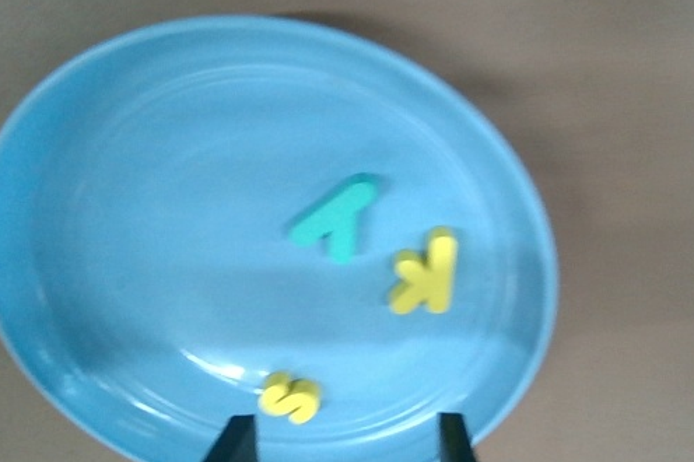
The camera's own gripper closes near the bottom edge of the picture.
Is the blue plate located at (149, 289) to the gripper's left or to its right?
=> left
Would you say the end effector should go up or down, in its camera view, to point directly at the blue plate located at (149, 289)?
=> up
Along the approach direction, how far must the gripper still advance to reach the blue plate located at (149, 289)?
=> 5 cm
